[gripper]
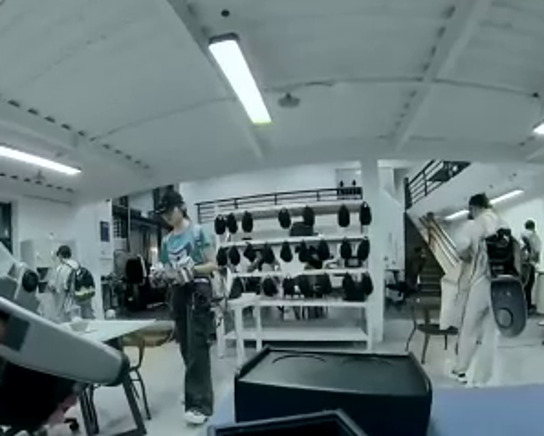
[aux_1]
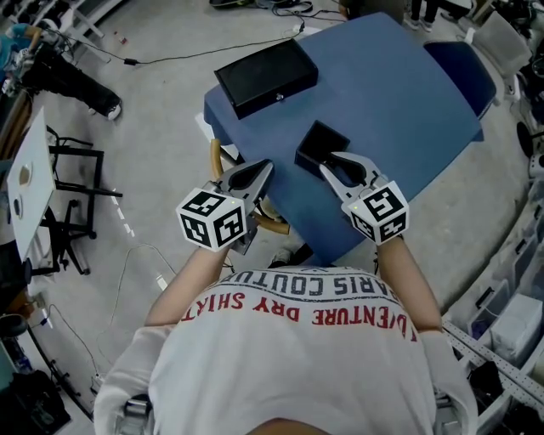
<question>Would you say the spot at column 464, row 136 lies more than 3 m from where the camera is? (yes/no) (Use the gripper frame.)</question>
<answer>Yes</answer>
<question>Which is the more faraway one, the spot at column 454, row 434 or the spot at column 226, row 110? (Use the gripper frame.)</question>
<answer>The spot at column 226, row 110</answer>
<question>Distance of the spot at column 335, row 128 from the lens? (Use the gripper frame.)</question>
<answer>3.70 m</answer>
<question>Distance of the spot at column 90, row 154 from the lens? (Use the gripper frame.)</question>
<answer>3.12 m</answer>
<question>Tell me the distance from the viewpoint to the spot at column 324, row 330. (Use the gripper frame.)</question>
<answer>3.49 m</answer>
